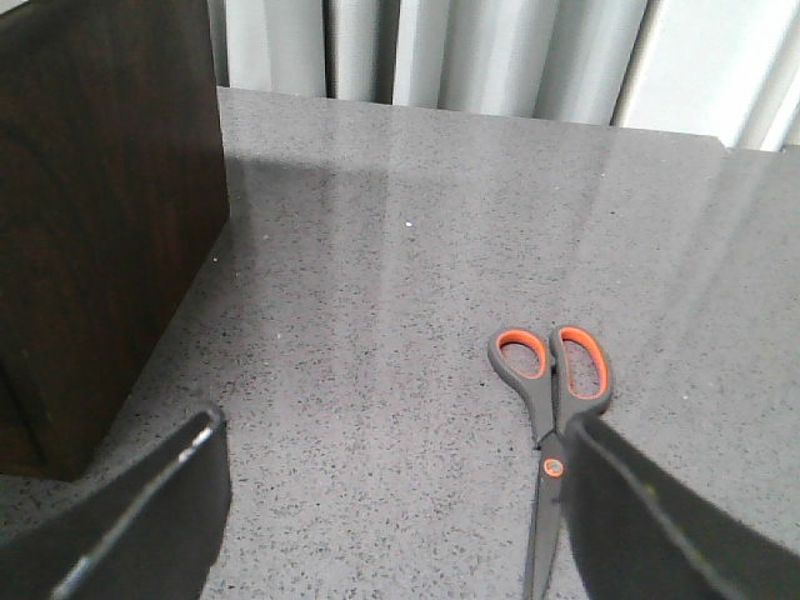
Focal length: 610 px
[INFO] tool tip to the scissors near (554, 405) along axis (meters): 0.22
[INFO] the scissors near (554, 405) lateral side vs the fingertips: right
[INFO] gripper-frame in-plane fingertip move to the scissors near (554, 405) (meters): right 0.09, then down 0.12
